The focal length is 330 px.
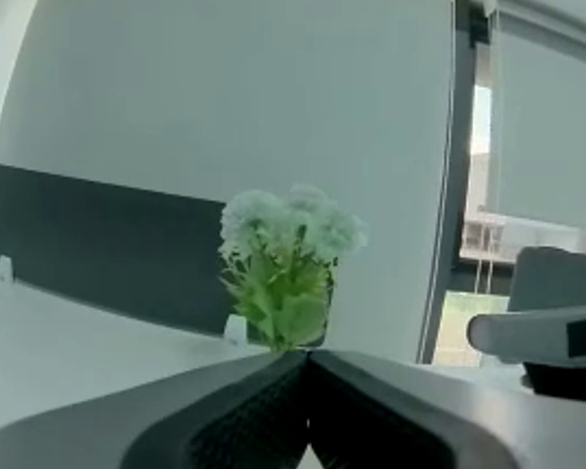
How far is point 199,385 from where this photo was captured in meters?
0.09

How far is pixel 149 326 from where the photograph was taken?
22.95 inches

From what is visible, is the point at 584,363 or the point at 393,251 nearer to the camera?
the point at 584,363

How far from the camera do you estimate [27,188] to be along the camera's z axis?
0.57 metres

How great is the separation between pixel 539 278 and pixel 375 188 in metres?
0.39

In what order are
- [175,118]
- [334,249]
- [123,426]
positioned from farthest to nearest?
[175,118] → [334,249] → [123,426]

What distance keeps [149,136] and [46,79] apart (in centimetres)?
37.5

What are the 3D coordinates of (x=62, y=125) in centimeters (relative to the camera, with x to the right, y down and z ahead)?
(-59.7, -26.6, 71.8)

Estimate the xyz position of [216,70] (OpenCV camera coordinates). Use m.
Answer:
(-0.184, -0.385, 0.710)

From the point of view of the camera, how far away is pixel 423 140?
720 mm

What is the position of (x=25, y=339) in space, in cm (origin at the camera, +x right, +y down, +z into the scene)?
(-40.0, 16.7, 41.4)

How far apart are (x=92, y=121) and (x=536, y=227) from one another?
1294mm

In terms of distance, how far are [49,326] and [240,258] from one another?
42.5 centimetres

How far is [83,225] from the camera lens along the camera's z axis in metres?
0.57

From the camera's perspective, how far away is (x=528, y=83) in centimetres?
75.5

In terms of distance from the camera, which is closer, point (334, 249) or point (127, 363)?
point (334, 249)

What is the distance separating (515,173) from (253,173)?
27.18 inches

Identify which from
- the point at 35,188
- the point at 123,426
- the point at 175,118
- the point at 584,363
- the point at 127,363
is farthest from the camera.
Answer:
the point at 175,118

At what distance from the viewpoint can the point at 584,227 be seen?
2.615ft

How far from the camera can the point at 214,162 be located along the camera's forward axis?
2.365 feet

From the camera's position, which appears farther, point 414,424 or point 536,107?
point 536,107

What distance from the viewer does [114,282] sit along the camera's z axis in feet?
1.91

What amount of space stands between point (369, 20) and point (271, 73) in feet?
0.94
